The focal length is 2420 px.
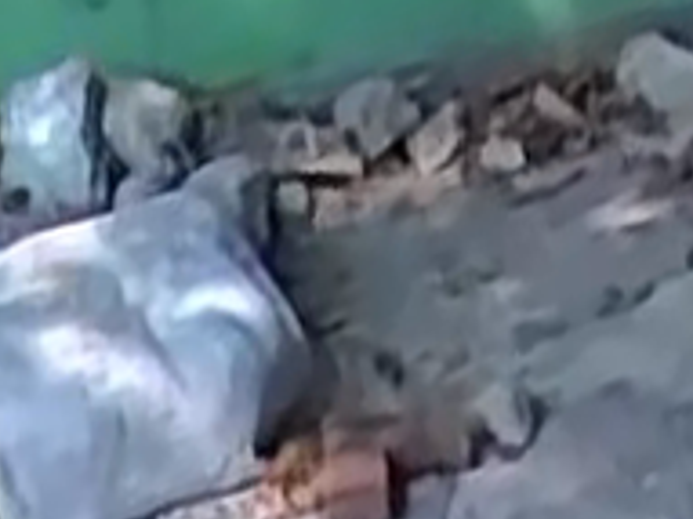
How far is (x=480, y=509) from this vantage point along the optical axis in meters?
1.501

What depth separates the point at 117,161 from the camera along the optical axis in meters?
1.743

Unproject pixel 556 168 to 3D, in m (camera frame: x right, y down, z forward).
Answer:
(0.159, -0.068, 1.835)

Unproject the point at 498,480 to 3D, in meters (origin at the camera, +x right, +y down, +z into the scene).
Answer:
(0.096, 0.139, 1.516)

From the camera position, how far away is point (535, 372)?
1593 mm

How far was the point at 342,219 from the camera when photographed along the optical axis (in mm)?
1789

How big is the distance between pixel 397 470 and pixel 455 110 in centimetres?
42.1

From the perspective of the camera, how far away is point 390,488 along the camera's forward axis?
151.4 centimetres

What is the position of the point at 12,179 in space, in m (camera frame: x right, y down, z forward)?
(-0.236, -0.056, 1.730)

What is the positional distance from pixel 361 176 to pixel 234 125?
10.2 centimetres

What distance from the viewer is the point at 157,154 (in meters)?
1.769

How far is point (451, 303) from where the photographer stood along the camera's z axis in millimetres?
1694

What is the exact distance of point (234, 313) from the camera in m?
1.545

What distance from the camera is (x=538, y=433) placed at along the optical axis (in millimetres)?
1544
